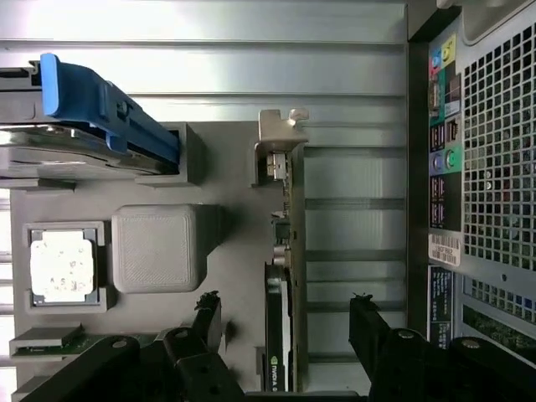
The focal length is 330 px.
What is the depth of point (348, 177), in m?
0.252
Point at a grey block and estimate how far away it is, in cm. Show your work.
Pixel: (158, 248)
Edges: (169, 204), (169, 292)
Apparent size = 292 − 204 = 88 px
Physical size ≈ 2.9 cm
Depth = focal length × physical size ÷ apparent size = 330 × 2.9 ÷ 88 = 10.9 cm
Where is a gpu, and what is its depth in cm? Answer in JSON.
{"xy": [285, 276], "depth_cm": 17.6}
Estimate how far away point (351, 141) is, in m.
0.251
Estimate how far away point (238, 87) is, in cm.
25.1
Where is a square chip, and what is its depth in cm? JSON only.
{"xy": [63, 264], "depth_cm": 22.9}
